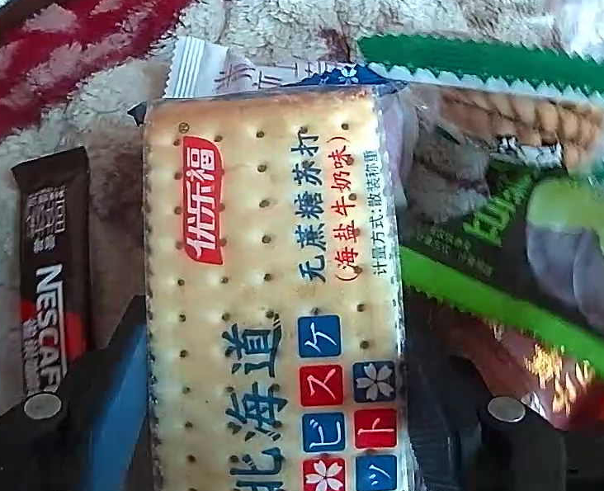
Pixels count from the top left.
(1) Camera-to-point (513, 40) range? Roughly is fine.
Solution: 19 centimetres
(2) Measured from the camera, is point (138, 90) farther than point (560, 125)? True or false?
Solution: True
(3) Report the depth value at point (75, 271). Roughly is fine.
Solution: 13 centimetres
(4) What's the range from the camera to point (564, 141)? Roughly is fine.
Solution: 10 centimetres
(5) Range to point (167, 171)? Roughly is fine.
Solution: 11 centimetres
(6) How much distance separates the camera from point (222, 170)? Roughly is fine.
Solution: 11 centimetres
